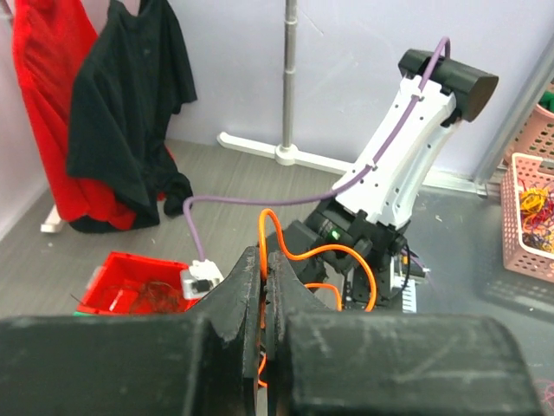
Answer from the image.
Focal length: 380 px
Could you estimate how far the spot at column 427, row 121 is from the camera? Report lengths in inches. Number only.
17.4
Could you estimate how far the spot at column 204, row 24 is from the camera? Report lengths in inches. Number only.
31.2
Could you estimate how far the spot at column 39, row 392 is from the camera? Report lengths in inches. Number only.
1.2
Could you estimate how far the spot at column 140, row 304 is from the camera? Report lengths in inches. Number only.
26.1
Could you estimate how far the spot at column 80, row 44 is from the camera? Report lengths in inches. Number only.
28.3
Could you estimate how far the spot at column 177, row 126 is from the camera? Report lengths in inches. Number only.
39.2
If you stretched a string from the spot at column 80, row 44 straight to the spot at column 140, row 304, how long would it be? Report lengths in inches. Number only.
20.3
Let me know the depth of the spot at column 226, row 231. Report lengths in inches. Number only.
31.3
